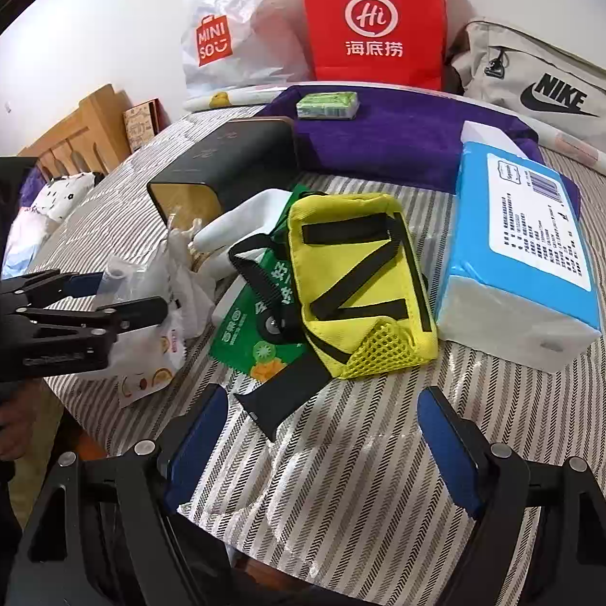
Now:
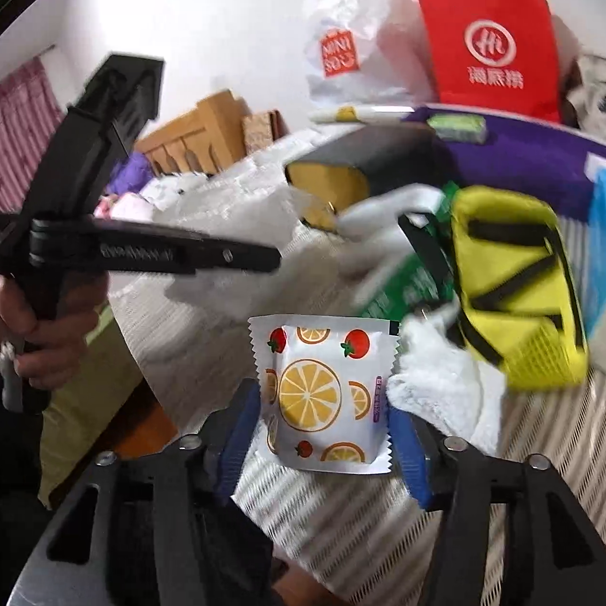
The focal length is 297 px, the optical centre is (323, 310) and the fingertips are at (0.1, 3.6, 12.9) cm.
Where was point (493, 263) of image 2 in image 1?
[334, 265]
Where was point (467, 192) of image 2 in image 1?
[303, 199]
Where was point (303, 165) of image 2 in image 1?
[162, 184]
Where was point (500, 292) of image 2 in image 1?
[339, 294]
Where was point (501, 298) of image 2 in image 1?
[341, 300]
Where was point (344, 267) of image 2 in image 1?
[207, 279]
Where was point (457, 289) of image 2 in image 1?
[296, 298]
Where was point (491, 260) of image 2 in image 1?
[331, 262]
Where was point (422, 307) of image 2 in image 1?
[271, 317]
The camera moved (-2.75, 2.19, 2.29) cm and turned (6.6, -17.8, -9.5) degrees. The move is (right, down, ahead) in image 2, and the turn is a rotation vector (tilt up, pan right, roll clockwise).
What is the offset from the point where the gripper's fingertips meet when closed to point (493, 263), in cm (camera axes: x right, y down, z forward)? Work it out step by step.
In image 1: (334, 265)
Lens distortion: too large to triangulate
Depth: about 12.8 cm
Right of the camera: about 8.5 cm
Down from the camera: about -2.3 cm
Offset = (right, down, depth) - fingertips = (8.5, -2.3, 12.8) - (0.1, 3.6, 12.9) = (8.4, -5.9, -0.1) cm
Would closing now pinch that exact spot? no
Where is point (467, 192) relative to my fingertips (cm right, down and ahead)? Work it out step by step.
In image 1: (303, 199)
Lens distortion: too large to triangulate
Depth: about 13.4 cm
Right of the camera: about 7.6 cm
Down from the camera: about -6.2 cm
Offset = (right, down, depth) - fingertips = (7.6, -6.2, 13.4) - (0.1, 3.6, 12.9) = (7.5, -9.8, 0.5) cm
Would closing now pinch that exact spot? no
